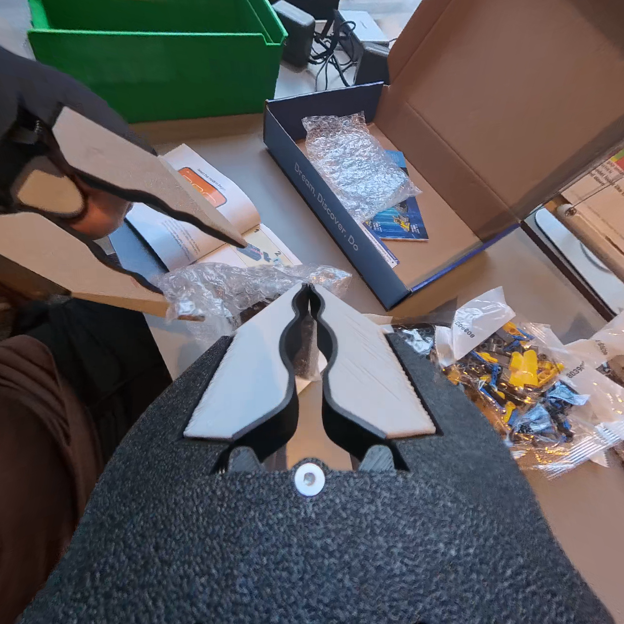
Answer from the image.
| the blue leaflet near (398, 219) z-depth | 398 mm |
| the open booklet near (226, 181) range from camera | 332 mm |
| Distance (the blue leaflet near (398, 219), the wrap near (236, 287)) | 331 mm |
